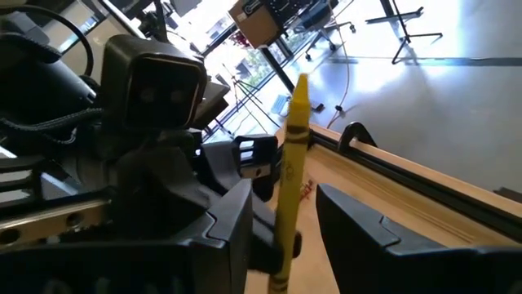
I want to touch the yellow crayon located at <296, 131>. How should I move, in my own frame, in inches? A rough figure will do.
0 to the right, 1 up, 0 back
